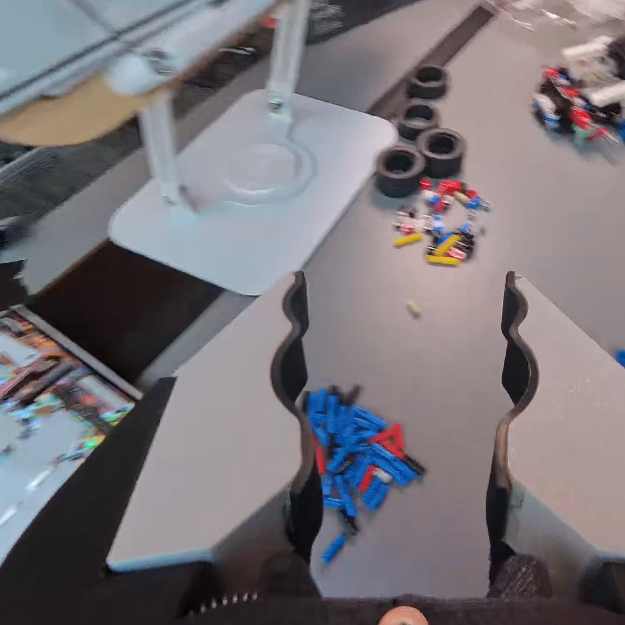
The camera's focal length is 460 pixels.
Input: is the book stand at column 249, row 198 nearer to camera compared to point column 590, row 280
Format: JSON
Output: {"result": false}
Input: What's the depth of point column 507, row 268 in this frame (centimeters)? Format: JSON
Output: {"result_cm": 33.4}
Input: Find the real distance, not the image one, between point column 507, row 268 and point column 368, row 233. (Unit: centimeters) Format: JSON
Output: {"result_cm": 11.5}
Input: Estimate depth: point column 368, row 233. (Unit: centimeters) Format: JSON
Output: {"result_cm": 37.7}
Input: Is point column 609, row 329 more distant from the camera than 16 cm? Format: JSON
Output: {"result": true}
